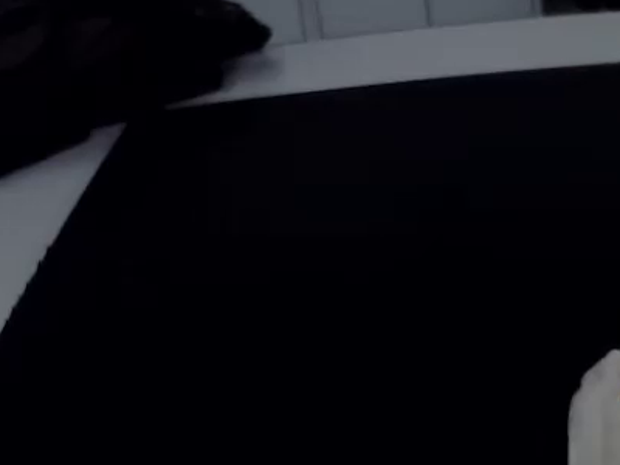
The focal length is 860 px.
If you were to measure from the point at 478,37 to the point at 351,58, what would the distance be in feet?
0.524

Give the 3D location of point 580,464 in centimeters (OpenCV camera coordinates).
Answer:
(12.2, 10.6, 35.6)

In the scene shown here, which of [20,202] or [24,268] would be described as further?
[20,202]

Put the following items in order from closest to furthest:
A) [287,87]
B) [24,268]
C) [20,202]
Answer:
1. [24,268]
2. [20,202]
3. [287,87]

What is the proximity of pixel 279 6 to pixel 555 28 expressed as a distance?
2547 mm

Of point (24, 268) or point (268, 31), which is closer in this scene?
point (24, 268)

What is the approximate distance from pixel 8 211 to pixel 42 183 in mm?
63

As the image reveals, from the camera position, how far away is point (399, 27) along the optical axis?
3.454 metres

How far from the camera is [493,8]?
133.15 inches

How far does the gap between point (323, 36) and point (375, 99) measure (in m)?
2.744

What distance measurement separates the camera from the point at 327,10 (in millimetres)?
3433

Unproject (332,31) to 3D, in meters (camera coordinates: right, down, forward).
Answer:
(0.093, -0.831, 3.479)

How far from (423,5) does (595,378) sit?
3.178 m

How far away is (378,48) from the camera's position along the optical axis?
101.9cm

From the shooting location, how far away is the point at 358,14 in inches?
135.37

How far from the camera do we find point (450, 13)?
3.407 m

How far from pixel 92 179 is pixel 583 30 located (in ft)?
2.041

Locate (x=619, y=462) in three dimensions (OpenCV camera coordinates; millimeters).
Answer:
(139, 105, 349)

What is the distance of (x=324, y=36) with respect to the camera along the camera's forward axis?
3488mm

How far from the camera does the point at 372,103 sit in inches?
32.38

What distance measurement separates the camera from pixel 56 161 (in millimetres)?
858

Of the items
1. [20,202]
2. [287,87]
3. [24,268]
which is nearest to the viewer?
[24,268]
